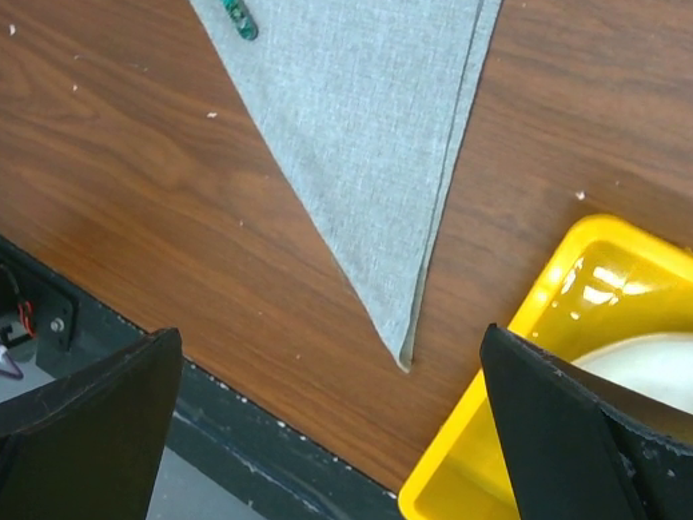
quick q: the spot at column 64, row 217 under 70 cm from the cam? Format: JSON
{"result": true}

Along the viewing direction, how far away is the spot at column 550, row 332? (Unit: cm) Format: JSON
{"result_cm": 35.4}

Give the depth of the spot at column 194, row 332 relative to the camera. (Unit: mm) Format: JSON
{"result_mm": 488}

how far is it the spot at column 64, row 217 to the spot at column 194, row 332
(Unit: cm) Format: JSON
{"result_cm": 18.0}

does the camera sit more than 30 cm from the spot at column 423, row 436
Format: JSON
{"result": true}

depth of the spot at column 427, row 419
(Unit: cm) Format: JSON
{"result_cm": 41.2}

